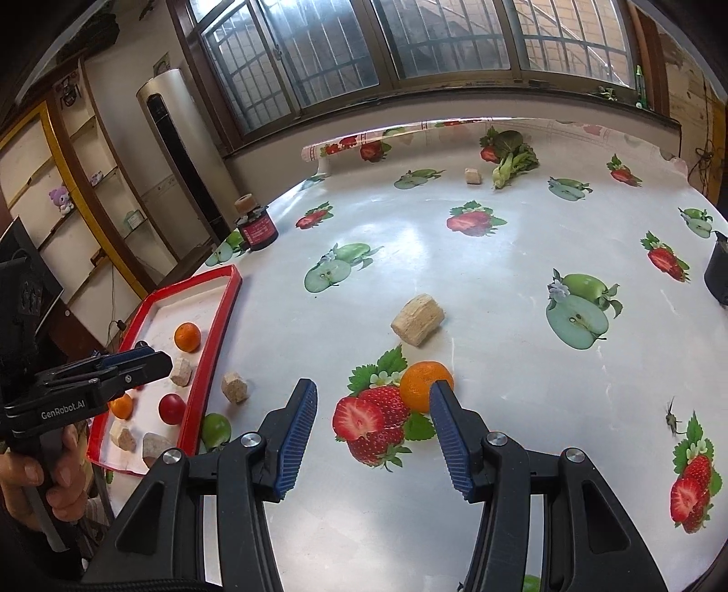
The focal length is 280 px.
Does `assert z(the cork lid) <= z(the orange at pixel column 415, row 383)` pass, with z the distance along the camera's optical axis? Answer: No.
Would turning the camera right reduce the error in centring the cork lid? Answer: No.
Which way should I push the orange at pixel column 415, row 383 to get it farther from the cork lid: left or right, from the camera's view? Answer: Right.
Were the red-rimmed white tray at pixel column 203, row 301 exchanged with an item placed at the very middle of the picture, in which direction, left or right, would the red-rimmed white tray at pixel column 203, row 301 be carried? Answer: Right.
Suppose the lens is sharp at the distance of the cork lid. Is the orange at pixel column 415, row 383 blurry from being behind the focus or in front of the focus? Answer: In front of the focus.
